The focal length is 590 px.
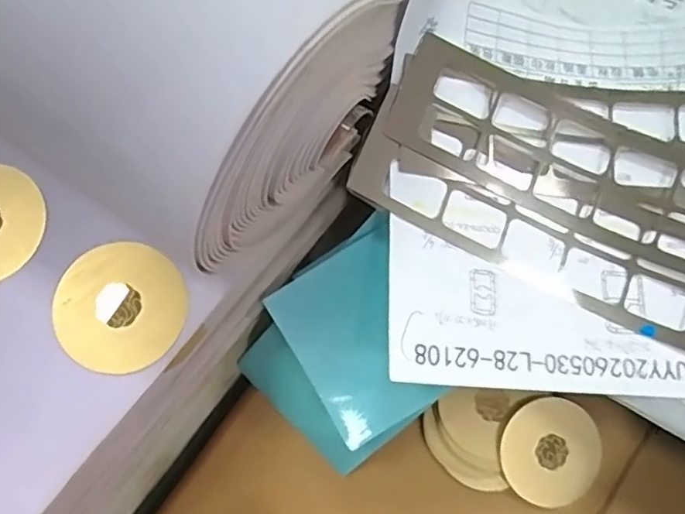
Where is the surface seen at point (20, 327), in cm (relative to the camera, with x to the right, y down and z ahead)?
(-15.0, 3.3, 26.4)

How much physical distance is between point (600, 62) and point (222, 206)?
256 millimetres

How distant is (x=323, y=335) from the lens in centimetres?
29.8

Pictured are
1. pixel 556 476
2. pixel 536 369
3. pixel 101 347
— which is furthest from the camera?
pixel 556 476

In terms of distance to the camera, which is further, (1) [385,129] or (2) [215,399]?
(2) [215,399]

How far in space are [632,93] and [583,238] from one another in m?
0.092

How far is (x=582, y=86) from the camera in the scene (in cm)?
34.2

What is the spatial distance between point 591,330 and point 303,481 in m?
0.182

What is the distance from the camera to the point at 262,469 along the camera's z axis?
34.7cm

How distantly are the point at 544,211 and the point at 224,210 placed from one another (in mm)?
185

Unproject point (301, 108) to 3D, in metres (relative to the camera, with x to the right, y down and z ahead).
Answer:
(-0.015, -0.054, 0.213)

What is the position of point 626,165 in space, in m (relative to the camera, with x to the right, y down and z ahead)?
(0.154, -0.050, 0.332)

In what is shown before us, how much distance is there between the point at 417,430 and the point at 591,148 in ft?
0.613

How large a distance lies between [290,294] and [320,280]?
0.055 feet

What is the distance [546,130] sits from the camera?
32.8cm

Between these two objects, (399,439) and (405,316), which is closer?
(405,316)

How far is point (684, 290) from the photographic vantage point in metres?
0.317

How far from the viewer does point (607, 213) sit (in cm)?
32.4

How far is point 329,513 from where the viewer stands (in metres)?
0.344

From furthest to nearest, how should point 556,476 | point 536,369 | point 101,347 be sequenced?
point 556,476, point 536,369, point 101,347

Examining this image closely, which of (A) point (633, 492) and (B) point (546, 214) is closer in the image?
(B) point (546, 214)

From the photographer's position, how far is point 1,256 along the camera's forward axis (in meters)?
0.267

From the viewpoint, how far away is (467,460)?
0.344 metres
